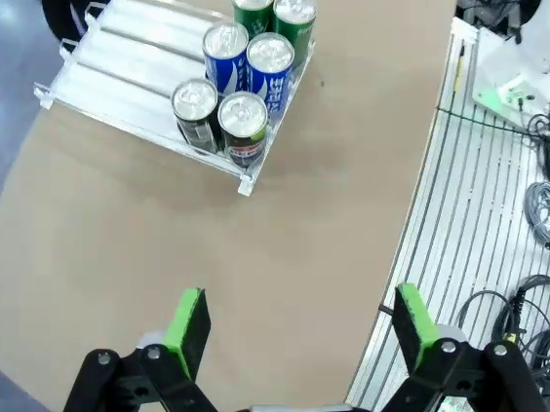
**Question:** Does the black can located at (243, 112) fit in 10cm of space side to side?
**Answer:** Yes.

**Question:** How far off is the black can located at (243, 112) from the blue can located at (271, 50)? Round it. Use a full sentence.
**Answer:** The actual distance between the blue can located at (271, 50) and the black can located at (243, 112) is close to 8cm.

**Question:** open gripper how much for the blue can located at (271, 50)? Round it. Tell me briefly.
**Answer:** The blue can located at (271, 50) is roughly 5cm across.

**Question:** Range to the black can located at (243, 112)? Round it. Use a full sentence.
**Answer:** From the look of it, the black can located at (243, 112) is 36cm from the camera.

